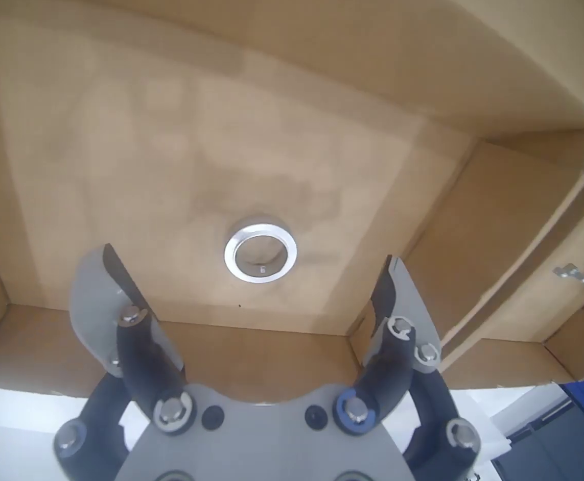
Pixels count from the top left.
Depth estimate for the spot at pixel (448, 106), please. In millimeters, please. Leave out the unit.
138
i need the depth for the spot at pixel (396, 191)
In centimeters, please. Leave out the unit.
17.5
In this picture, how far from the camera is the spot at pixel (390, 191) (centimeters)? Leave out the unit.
17.5
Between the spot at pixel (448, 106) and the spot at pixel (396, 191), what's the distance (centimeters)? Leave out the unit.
5.6
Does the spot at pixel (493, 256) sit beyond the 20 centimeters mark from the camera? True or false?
false
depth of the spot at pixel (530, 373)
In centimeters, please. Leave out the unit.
28.4
